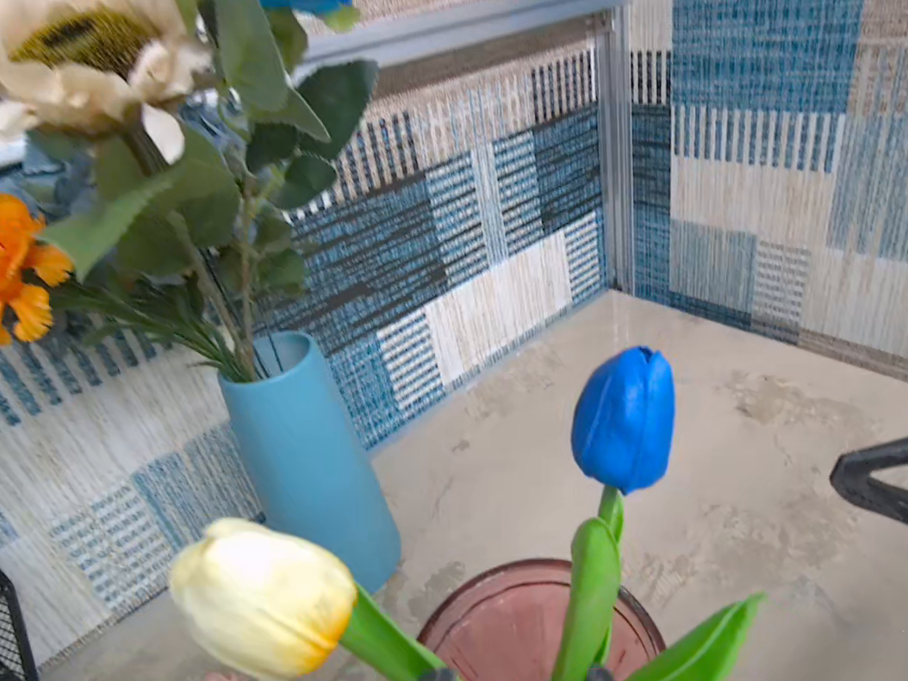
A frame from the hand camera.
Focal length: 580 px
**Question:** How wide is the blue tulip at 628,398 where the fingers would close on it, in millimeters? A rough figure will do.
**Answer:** I'd estimate 31 millimeters.

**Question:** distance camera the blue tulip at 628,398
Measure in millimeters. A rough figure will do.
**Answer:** The camera is 178 millimeters from the blue tulip at 628,398.

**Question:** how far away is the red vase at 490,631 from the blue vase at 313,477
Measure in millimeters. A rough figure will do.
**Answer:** Roughly 239 millimeters in a straight line.

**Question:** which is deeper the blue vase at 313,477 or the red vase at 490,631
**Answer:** The blue vase is the more distant one.

